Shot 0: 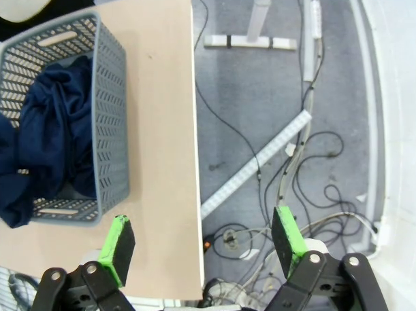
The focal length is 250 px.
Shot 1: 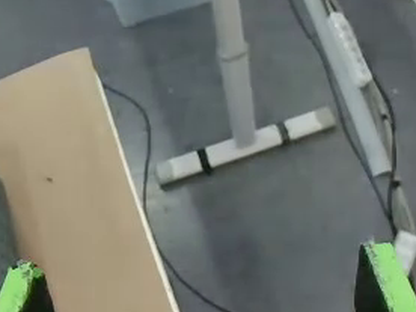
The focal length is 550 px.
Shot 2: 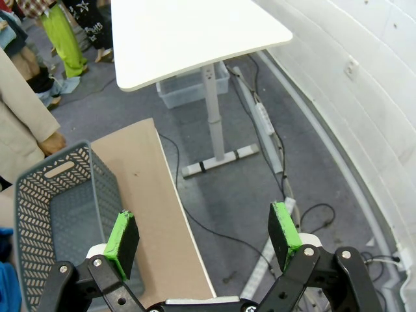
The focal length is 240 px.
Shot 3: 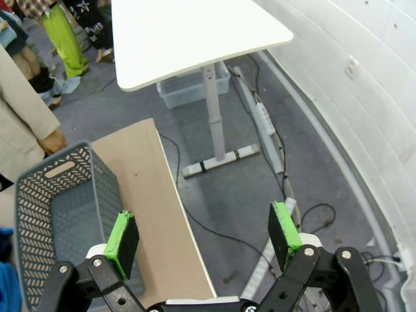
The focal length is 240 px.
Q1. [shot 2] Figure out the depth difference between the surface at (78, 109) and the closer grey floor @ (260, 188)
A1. 52.2 cm.

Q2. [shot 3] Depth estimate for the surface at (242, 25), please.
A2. 81.3 cm.

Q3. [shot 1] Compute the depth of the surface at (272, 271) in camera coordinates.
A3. 131.7 cm.

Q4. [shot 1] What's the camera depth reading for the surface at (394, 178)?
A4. 139.4 cm.

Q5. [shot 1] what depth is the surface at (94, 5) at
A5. 185.1 cm.

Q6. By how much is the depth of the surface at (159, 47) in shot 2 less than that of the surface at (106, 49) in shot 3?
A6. 135.9 cm.

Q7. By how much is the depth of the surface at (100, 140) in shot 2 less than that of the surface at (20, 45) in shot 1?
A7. 121.2 cm.

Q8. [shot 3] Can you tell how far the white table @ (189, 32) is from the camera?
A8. 81.4 cm.

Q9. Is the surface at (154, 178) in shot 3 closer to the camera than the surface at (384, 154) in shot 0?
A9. Yes.

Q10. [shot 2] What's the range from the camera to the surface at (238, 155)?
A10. 145.7 cm.

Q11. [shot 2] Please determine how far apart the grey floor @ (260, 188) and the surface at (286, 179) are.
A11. 17.0 cm.

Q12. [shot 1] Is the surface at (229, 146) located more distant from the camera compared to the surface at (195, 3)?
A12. No.

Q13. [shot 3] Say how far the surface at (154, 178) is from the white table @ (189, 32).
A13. 60.7 cm.

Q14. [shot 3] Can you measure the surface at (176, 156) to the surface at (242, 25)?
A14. 94.9 cm.

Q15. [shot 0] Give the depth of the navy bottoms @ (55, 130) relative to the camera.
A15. 34.4 cm.

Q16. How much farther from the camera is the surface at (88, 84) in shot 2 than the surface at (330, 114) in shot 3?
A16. 74.7 cm.

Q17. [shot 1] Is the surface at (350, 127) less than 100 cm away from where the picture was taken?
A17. No.

